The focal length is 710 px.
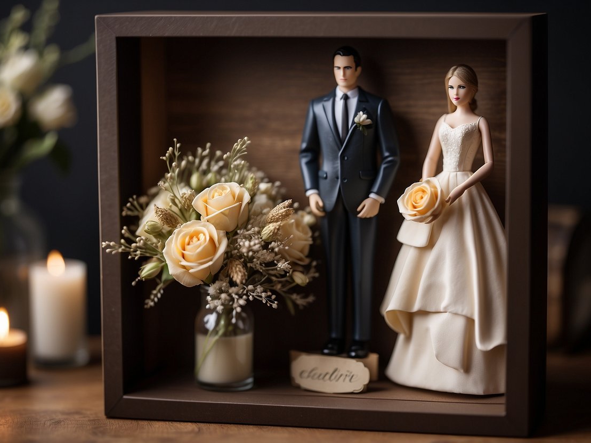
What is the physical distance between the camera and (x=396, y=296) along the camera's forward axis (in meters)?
0.97

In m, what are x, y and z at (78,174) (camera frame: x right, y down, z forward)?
(-0.43, -0.09, 1.42)

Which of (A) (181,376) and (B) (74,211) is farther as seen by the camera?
(B) (74,211)

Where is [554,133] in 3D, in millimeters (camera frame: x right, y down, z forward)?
(476, -162, 1299)

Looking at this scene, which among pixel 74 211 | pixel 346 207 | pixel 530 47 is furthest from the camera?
pixel 74 211

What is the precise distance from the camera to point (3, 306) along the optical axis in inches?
50.2

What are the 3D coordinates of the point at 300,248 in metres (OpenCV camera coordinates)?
(0.01, 0.04, 0.98)

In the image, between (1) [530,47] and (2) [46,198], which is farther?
(2) [46,198]

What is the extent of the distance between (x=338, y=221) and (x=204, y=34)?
315mm

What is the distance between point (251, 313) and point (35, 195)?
0.66 m

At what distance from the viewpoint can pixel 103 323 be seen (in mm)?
946

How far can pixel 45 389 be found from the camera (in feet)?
3.59

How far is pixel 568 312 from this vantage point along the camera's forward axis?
120 centimetres

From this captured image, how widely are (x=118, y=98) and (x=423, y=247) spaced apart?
452 millimetres

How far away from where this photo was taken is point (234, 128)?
3.57 feet

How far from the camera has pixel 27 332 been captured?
1308 millimetres

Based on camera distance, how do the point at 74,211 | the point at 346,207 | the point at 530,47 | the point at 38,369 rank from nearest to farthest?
the point at 530,47 < the point at 346,207 < the point at 38,369 < the point at 74,211

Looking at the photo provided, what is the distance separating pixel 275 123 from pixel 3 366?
559mm

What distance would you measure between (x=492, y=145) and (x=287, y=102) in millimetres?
310

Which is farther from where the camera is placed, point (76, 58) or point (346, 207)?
point (76, 58)

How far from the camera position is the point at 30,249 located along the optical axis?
1277mm

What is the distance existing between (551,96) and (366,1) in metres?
0.38

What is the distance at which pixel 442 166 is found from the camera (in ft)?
3.38
